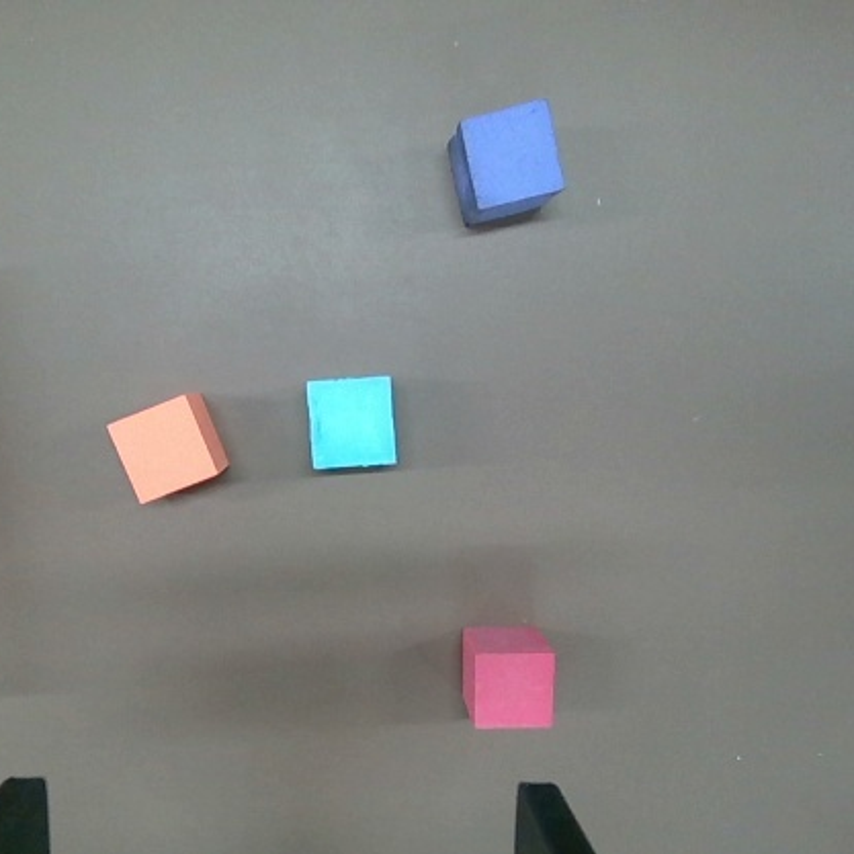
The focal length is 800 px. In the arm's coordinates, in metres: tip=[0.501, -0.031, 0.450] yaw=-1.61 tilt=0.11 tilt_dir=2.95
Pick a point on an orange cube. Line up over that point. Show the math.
Orange cube: pixel (168, 445)
Where the gripper would land: (332, 464)
Gap right in the picture: about -0.111 m
Gap up in the picture: about 0.025 m
Picture right, in the arm's axes = (cos(yaw), sin(yaw)) = (cos(-1.61), sin(-1.61)) = (-0.039, -0.999)
Picture up, in the arm's axes = (-sin(yaw), cos(yaw)) = (0.999, -0.039)
Move = gap right * picture right + gap up * picture up = -0.111 * (-0.039, -0.999) + 0.025 * (0.999, -0.039) = (0.029, 0.110) m
Goal = tip + move = (0.501, -0.031) + (0.029, 0.110) = (0.530, 0.079) m
Length of the move = sqrt(0.029^2 + 0.110^2) = 0.114 m
Lined up already (within 0.02 m)? 0.114 >= 0.02, so no
